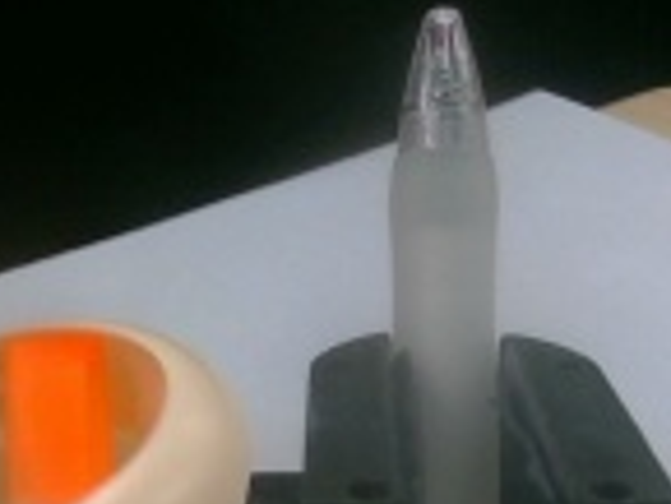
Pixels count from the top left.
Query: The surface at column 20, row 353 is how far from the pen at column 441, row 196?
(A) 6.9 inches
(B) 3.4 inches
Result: A
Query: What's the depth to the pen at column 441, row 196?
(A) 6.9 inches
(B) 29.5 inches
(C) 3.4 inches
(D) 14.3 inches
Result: C
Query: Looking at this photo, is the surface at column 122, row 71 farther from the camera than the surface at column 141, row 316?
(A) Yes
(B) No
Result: A
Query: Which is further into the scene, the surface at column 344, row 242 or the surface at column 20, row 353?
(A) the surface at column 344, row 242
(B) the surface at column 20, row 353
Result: A
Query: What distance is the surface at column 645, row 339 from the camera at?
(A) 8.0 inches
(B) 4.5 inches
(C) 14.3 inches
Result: C
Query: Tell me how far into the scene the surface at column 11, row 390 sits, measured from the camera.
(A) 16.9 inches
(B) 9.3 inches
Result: B
